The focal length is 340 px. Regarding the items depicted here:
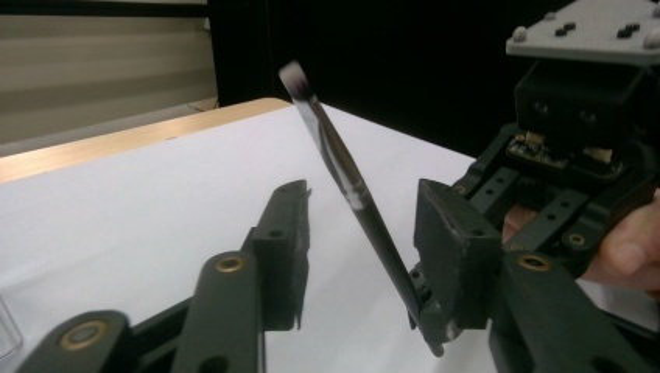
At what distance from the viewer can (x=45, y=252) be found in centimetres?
24.0

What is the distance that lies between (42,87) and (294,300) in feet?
4.966

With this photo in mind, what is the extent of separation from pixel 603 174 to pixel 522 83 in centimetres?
5.2

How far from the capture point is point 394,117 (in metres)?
1.109

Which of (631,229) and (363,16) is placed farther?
(363,16)

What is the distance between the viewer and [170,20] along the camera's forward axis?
1427mm

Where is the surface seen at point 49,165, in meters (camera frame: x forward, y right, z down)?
(0.372, -0.313, -0.024)

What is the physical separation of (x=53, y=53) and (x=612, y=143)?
153.6cm

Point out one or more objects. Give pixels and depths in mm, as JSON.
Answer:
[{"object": "thin black brush", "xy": [343, 167], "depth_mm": 72}]

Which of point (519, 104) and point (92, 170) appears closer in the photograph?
point (519, 104)

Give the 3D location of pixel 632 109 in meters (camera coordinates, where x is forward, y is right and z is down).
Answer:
(0.137, 0.123, -0.031)

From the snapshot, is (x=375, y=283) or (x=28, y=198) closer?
(x=375, y=283)

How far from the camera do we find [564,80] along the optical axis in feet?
0.457

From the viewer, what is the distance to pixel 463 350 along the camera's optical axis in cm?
21.7

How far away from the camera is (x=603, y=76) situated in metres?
0.132

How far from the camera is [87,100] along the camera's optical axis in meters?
1.292

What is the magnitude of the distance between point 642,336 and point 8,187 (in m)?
0.415

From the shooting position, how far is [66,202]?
28.9 centimetres
